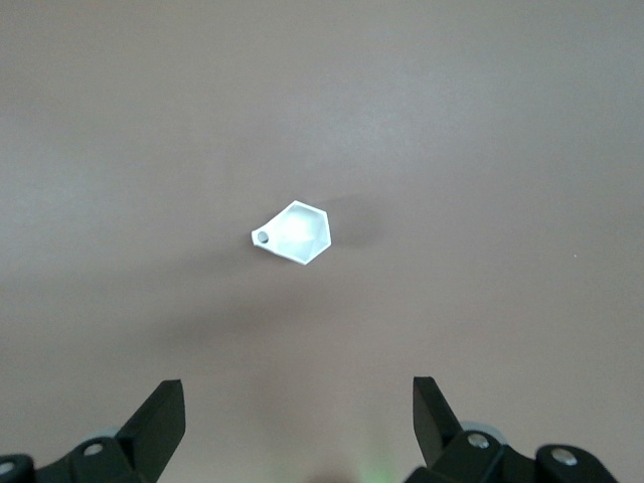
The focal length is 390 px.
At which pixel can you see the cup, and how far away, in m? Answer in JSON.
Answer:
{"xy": [295, 233], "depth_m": 0.630}

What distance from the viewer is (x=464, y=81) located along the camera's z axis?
1.943ft

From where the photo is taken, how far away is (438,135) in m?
0.610

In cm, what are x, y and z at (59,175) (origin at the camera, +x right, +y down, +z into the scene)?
(-42.7, -10.9, 62.2)

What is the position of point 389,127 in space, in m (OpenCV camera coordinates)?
(0.102, -0.181, 0.609)

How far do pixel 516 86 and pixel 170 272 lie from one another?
0.625 metres

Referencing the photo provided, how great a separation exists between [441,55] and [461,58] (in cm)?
3.1

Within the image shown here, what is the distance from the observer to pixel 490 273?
0.644 metres

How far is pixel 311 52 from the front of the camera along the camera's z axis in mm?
587

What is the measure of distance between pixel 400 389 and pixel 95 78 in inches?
27.93

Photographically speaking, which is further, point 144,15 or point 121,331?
point 121,331

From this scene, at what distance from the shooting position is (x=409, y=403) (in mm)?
681

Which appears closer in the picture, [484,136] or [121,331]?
[484,136]

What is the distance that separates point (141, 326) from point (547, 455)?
0.682 m

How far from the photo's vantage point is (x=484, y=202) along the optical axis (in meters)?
0.625

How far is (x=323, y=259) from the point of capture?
0.643 metres

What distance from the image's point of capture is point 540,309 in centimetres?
65.2
